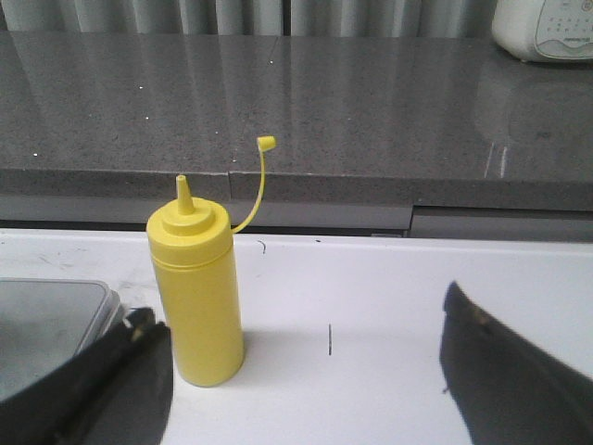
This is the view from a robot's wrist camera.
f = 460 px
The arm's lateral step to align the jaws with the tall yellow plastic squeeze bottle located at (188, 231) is 79 millimeters left.
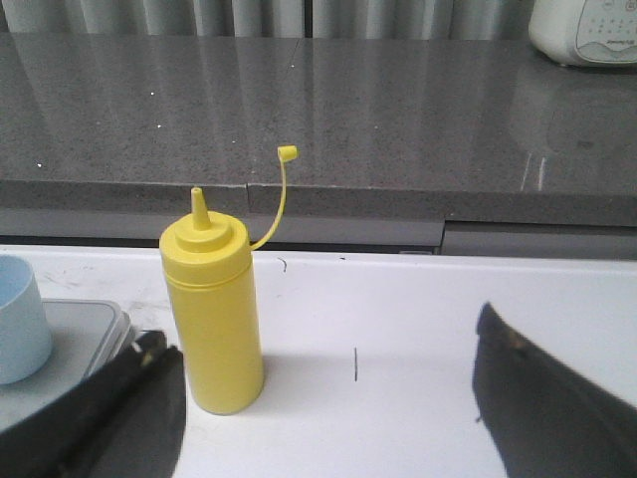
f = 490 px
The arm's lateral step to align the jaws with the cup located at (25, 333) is 224 millimeters left.
